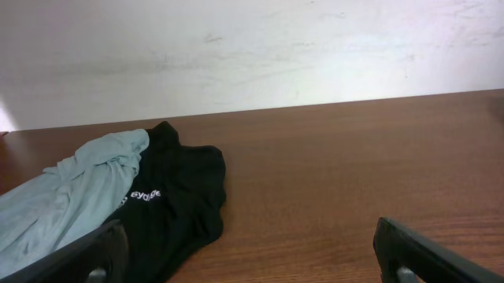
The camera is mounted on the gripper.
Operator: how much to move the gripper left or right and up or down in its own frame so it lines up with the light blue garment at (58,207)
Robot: It's 25.2 centimeters to the left and 14.9 centimeters down in the gripper's frame.
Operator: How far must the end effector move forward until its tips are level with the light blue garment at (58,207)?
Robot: 18.7 centimeters ahead.
